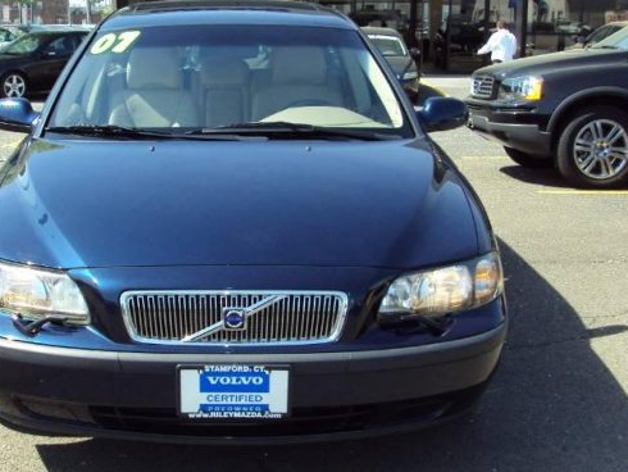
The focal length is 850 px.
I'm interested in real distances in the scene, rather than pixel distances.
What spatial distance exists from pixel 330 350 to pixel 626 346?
2324 mm

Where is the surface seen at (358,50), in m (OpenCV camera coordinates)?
(0.22, -0.95, 4.39)

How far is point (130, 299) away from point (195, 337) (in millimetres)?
238

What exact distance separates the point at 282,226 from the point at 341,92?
1.46 meters

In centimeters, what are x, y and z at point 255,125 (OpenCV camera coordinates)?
(-26, -50, 383)

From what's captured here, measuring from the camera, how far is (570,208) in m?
7.49

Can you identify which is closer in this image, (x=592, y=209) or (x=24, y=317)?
(x=24, y=317)

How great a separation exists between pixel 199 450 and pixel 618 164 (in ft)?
20.6

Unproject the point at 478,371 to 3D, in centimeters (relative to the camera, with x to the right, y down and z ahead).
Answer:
(55, 45, 288)

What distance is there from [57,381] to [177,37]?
2.20m

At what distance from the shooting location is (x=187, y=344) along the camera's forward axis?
2621 millimetres

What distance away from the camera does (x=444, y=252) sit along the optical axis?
2.92m

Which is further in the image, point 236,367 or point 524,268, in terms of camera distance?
point 524,268

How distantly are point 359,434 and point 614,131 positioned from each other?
636 cm

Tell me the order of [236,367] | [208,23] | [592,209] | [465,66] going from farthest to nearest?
[465,66] → [592,209] → [208,23] → [236,367]

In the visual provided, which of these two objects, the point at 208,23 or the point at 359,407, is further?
the point at 208,23

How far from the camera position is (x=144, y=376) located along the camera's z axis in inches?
102

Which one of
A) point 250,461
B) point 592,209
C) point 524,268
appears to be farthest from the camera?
point 592,209

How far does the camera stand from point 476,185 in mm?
8450

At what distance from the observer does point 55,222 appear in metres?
2.89

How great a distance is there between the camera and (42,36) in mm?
17616

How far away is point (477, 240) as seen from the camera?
306 cm

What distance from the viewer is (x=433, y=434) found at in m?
3.42
